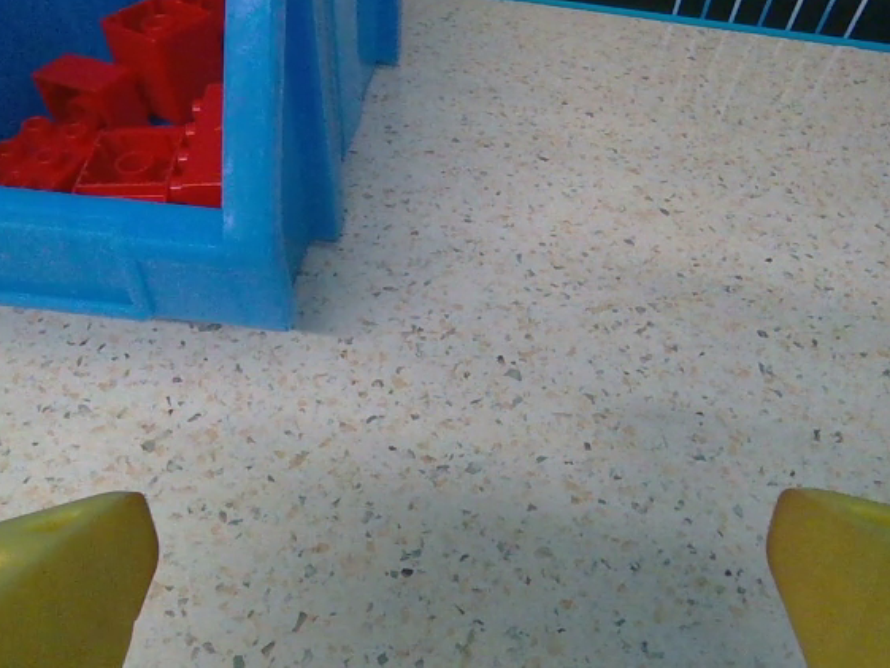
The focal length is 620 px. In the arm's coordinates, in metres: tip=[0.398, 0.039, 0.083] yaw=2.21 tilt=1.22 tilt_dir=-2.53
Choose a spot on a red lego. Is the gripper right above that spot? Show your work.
Red lego: pixel (161, 37)
Where the gripper would land: (439, 652)
Error right in the image ≈ -0.115 m
Error up in the image ≈ 0.202 m
Image right, in the arm's axes = (cos(yaw), sin(yaw)) = (cos(2.21), sin(2.21)) = (-0.597, 0.803)
Image up, in the arm's axes = (-sin(yaw), cos(yaw)) = (-0.803, -0.597)
Move = error right × image right + error up × image up = -0.115 × (-0.597, 0.803) + 0.202 × (-0.803, -0.597) = (-0.094, -0.213) m
Goal = tip + move = (0.398, 0.039) + (-0.094, -0.213) = (0.304, -0.174) m
Distance to move = √((-0.094)² + (-0.213)²) = 0.233 m
Lined up (within 0.02 m)? 0.233 ≥ 0.02, so no
